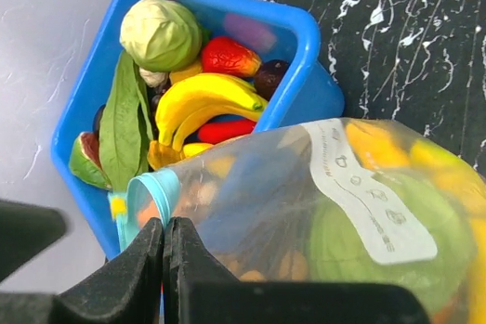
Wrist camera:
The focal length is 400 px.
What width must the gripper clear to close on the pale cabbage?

3.9 in

